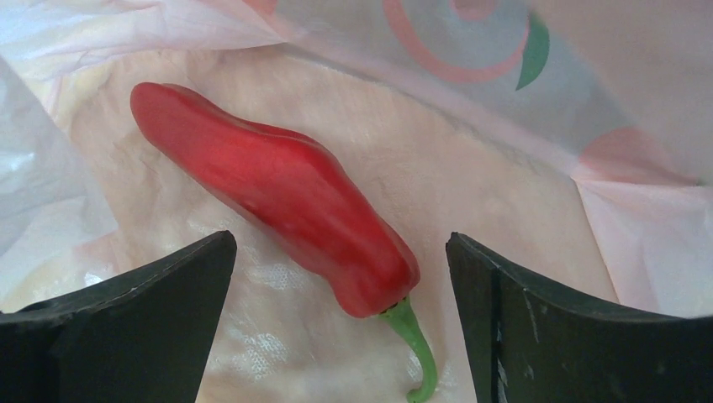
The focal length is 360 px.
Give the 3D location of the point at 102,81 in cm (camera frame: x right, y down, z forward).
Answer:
(-12.0, -5.7, 17.1)

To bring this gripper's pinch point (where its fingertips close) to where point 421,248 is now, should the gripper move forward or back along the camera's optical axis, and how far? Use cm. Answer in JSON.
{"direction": "forward", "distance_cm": 2.4}

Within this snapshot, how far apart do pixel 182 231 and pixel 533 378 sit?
0.478 ft

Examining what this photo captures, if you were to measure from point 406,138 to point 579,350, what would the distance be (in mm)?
134

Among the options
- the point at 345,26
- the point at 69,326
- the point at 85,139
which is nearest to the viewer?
the point at 69,326

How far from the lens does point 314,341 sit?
16.1 cm

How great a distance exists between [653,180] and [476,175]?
0.100 m

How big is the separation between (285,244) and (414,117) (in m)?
0.093

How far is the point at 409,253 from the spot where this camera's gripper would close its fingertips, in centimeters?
3.0

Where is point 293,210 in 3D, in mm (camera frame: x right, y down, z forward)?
(-23, 4, 139)

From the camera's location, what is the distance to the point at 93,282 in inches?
6.11

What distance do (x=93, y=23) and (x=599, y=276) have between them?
0.926 feet

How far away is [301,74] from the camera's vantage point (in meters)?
0.182

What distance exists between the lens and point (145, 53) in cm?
17.6

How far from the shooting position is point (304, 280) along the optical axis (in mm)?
165

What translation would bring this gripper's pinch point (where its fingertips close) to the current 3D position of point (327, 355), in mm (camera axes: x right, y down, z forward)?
(-5, 52, 11)

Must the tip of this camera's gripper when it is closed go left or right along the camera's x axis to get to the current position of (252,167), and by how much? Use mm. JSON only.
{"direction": "left", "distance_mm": 33}

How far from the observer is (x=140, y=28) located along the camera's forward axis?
0.178 metres

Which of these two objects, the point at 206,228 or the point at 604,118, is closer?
the point at 206,228

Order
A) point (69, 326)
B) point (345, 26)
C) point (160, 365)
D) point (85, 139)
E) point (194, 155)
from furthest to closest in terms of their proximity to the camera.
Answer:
point (345, 26) → point (85, 139) → point (194, 155) → point (160, 365) → point (69, 326)

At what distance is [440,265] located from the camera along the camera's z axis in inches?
6.81

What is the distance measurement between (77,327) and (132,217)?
10.6 cm

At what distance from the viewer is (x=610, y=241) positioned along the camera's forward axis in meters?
0.184

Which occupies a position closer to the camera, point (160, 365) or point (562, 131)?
point (160, 365)

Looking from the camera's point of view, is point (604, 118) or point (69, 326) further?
point (604, 118)

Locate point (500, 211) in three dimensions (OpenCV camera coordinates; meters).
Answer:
(0.074, 0.006, 0.181)

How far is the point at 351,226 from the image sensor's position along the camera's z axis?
13.8 cm
